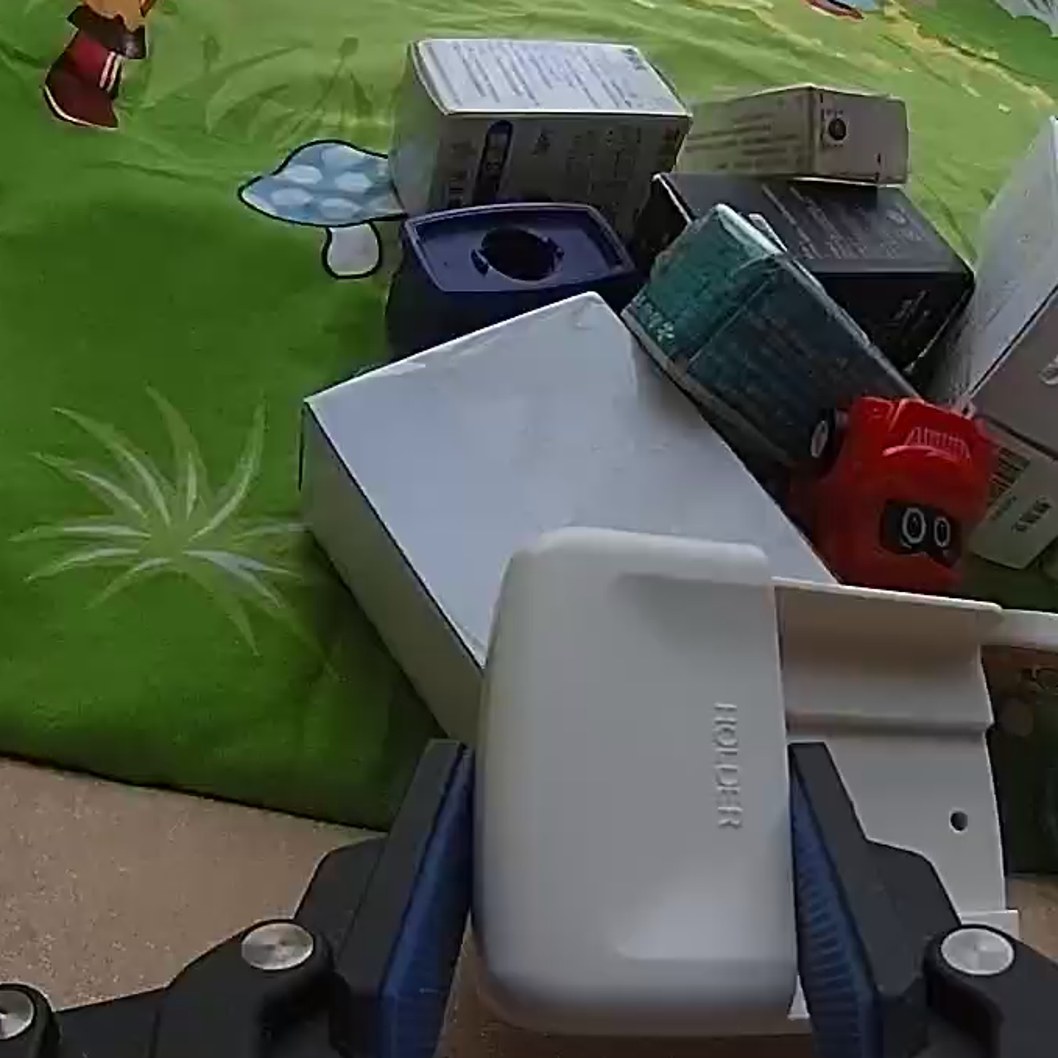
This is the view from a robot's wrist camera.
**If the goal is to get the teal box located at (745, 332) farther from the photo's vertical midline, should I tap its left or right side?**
left

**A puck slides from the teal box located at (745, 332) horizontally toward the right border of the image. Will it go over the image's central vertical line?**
no

